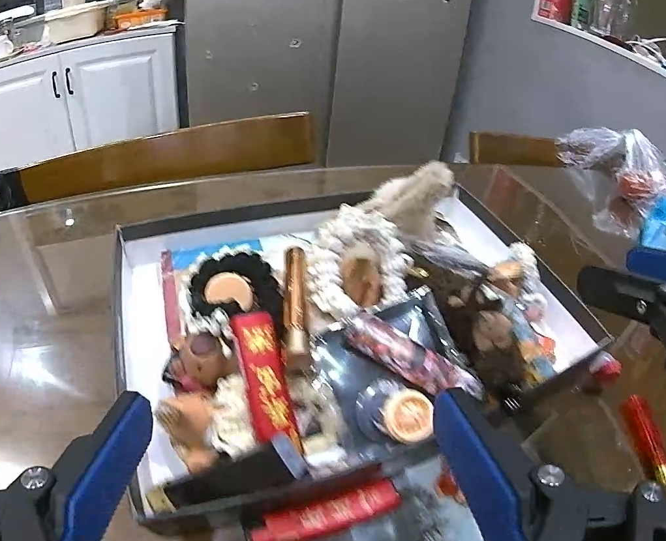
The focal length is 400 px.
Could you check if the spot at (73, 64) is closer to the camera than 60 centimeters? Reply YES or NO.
NO.
